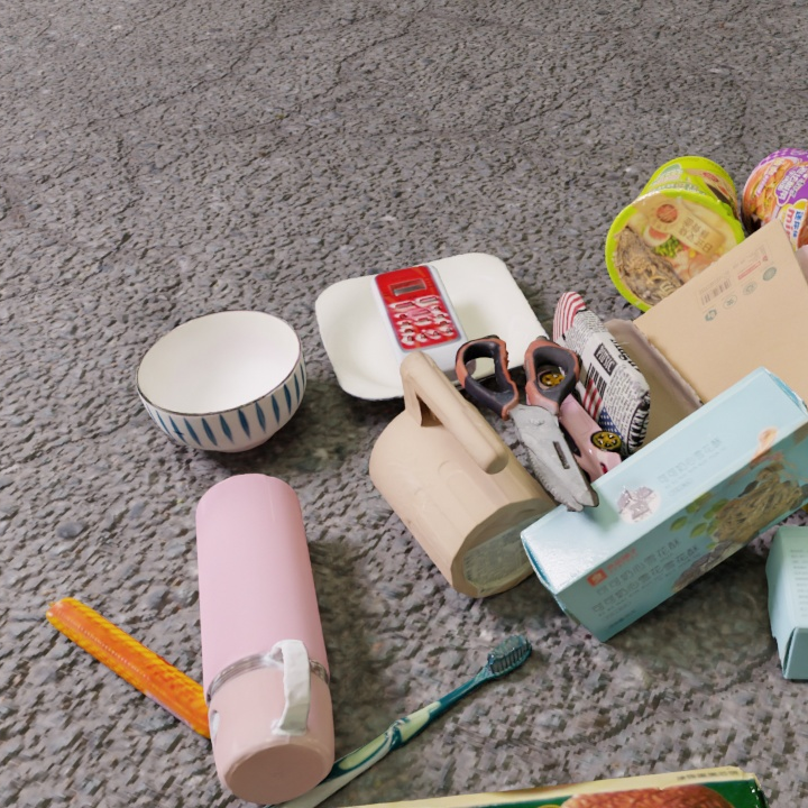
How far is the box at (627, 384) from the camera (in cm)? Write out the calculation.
Edge pixels: (557, 301), (664, 430)
Physical size across the line of sight ≈ 11.8 cm
Apparent size = √((664 − 557)² + (430 − 301)²) = 168 px
Focal length ≈ 1030 px
Depth = focal length × physical size ÷ apparent size = 1030 × 11.8 ÷ 168 = 72.3 cm
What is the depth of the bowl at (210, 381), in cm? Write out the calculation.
Edge pixels: (136, 381), (306, 381)
Physical size across the line of sight ≈ 12.3 cm
Apparent size = 306 − 136 = 170 px
Depth = focal length × physical size ÷ apparent size = 1030 × 12.3 ÷ 170 = 74.5 cm
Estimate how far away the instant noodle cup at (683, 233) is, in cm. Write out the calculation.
Edge pixels: (608, 272), (733, 180)
Physical size across the line of sight ≈ 12.9 cm
Apparent size = √((733 − 608)² + (272 − 180)²) = 155 px
Depth = focal length × physical size ÷ apparent size = 1030 × 12.9 ÷ 155 = 85.7 cm
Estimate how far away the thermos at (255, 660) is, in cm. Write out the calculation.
Edge pixels: (245, 475), (278, 802)
Physical size across the line of sight ≈ 18.4 cm
Apparent size = √((278 − 245)² + (802 − 475)²) = 329 px
Depth = focal length × physical size ÷ apparent size = 1030 × 18.4 ÷ 329 = 57.6 cm
